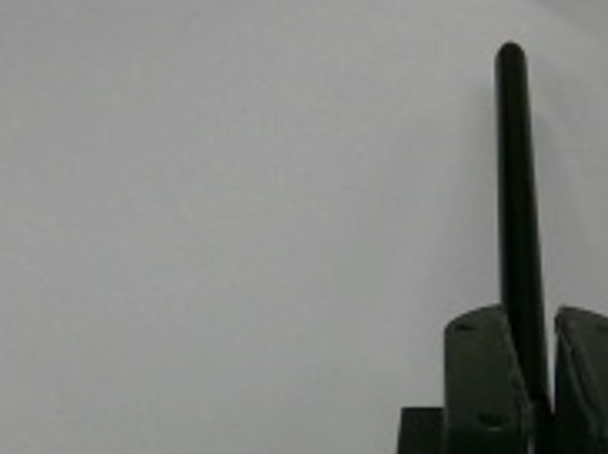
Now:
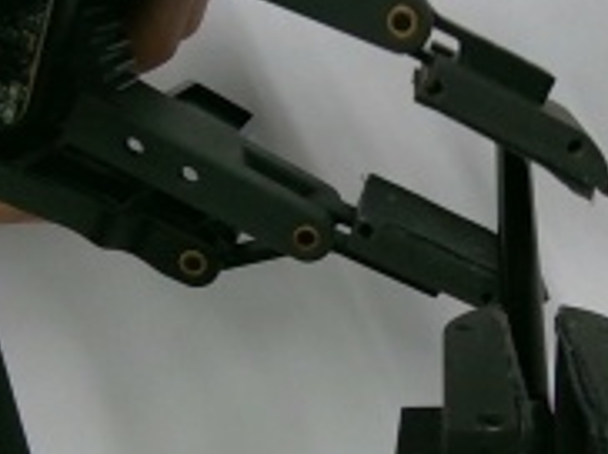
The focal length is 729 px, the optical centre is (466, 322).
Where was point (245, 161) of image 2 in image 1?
moved
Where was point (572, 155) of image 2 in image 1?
moved
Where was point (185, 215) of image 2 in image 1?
moved
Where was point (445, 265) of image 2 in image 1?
moved
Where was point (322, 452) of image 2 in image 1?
out of view
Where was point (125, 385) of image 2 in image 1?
out of view
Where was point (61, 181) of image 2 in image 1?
moved
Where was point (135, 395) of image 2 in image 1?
out of view
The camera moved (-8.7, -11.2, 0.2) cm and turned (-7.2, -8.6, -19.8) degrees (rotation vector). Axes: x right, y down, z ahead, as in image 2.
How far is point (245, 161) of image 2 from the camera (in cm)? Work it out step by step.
Match in image 1: it moved, so can't triangulate
Depth by eye ≈ 13.2 cm
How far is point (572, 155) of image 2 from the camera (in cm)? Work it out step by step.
Match in image 1: it moved, so can't triangulate
Depth by eye ≈ 13.5 cm
